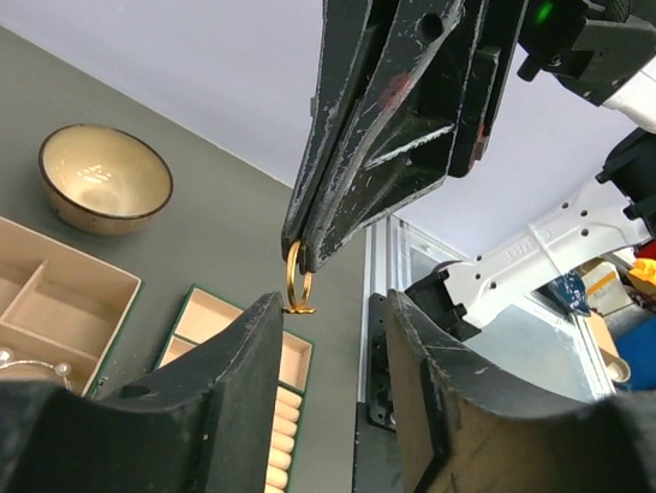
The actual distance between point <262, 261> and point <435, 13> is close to 0.497 m.
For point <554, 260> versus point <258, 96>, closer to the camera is point <554, 260>.
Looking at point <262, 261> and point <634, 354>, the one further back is point <634, 354>.
